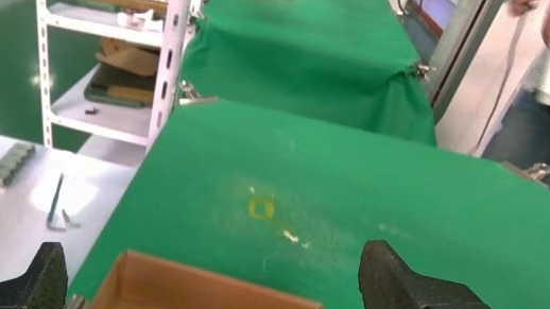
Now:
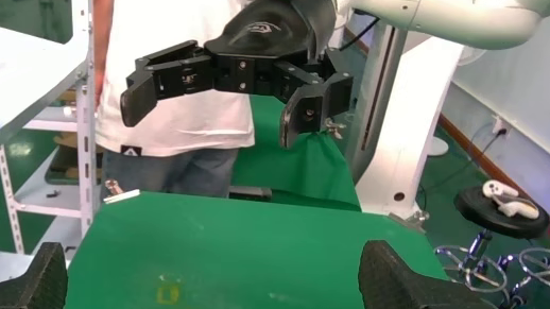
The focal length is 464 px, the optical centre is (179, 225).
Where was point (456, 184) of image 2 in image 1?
hidden
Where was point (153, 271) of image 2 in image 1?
[242, 182]
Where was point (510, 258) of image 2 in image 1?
out of view
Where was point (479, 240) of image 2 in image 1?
hidden
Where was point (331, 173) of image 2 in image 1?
[411, 122]
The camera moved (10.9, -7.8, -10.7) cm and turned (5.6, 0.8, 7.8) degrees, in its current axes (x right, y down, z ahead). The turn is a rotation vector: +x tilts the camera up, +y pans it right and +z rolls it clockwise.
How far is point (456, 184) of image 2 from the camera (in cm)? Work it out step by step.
In image 1: hidden, so can't triangulate
Depth ≈ 289.0 cm
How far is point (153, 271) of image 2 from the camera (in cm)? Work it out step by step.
In image 1: (242, 182)
Lens distortion: small
Corrected for the turn = (242, 182) rotated by (-5.6, -0.8, -7.8) degrees = (232, 220)
Disparity in x = 232 - 153 = 79 px
Pixels from centre = 232 - 179 = 53 px
Depth = (focal length × move right - pixels from centre × move ahead) / disparity = (464 × 10.9 - 53 × (-10.7)) / 79 = (5057.6 - (-567.1)) / 79 = 5624.7 / 79 = 71.2 cm
